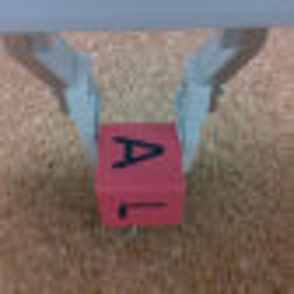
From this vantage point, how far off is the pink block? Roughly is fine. It's roughly 6 inches from the lens.
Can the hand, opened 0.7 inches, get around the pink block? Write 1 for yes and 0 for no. 0
